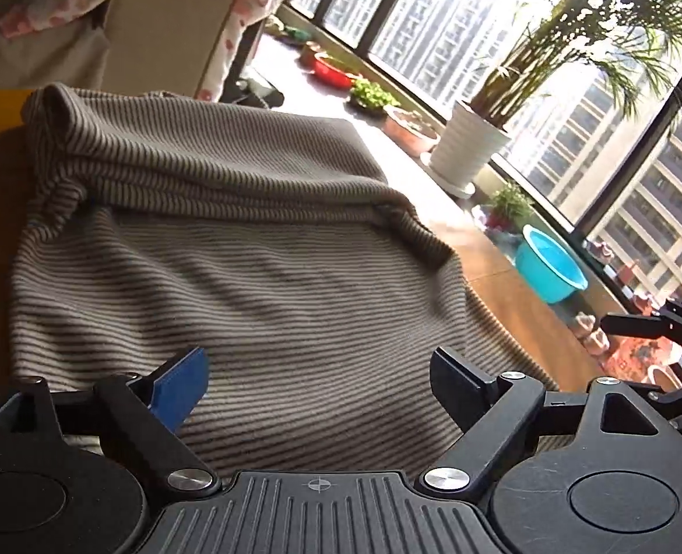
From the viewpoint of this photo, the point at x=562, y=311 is 177 cm away.
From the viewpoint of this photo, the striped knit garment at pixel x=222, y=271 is 23 cm away.
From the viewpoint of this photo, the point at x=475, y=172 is 203 cm away.
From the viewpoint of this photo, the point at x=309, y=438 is 18 cm away.
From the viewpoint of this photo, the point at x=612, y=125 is 173 cm away.
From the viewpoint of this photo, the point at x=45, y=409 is 7 cm away.
